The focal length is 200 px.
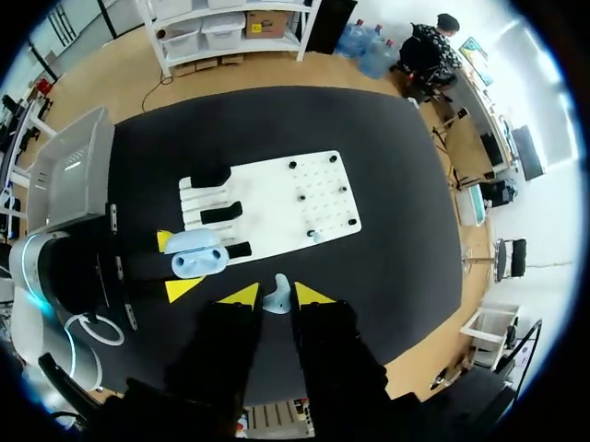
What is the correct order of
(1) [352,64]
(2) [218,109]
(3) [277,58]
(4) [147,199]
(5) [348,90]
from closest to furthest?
(4) [147,199] < (2) [218,109] < (5) [348,90] < (3) [277,58] < (1) [352,64]

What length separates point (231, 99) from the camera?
0.35m

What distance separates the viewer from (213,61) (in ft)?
3.74

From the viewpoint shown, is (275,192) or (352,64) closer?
(275,192)

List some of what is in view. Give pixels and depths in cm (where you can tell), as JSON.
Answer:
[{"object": "small light blue earbud", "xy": [277, 300]}, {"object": "white board", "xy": [268, 203], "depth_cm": 31.7}]

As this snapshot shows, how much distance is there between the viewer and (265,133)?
1.131 ft

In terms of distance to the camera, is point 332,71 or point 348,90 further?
point 332,71

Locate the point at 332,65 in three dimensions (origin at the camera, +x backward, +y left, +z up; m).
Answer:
(-1.352, -0.443, 1.360)

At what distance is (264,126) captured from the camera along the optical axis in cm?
34.6

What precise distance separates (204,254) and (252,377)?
0.30 metres

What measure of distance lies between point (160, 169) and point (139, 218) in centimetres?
9.8

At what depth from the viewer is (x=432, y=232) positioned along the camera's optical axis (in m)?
0.37

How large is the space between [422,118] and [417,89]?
154.7cm

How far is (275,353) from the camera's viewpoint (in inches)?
11.29

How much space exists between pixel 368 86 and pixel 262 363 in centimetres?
199.2

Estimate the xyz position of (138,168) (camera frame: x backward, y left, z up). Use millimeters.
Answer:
(-295, 281, 89)

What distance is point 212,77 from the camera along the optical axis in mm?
1167

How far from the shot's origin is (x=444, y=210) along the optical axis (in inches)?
15.47
